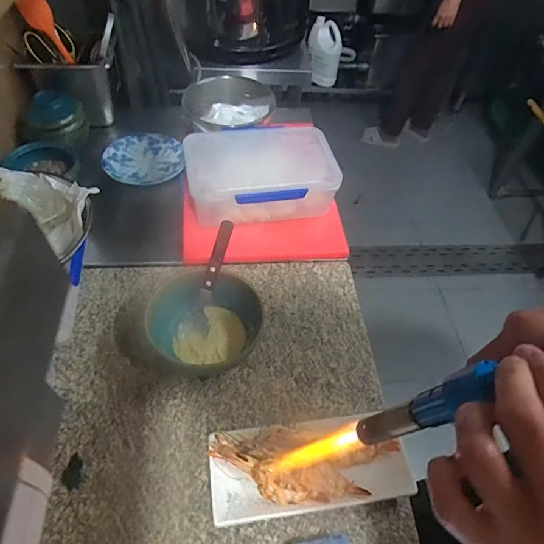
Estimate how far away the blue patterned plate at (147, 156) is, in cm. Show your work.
Opposite edges: (101, 159), (184, 159)
Physical size: about 16.0 cm
Apparent size = 184 - 101 = 83 px
Focal length: about 430 px
Depth = focal length * physical size / apparent size = 430 * 16.0 / 83 = 82.9 cm
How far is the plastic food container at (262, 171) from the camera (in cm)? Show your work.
Opposite edges: (187, 185), (340, 169)
Physical size: about 26.9 cm
Apparent size = sqrt((340 - 187)^2 + (185 - 169)^2) = 154 px
Depth = focal length * physical size / apparent size = 430 * 26.9 / 154 = 75.1 cm
